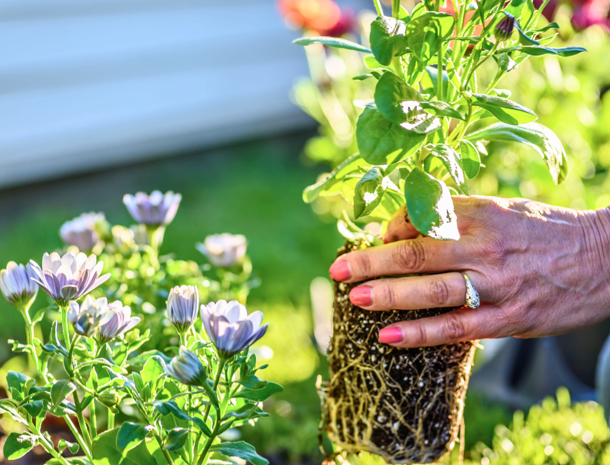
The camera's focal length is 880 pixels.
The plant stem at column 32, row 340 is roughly 0.003 meters across.
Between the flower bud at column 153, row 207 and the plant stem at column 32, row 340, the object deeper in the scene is the flower bud.
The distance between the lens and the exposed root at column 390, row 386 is 0.513 meters.
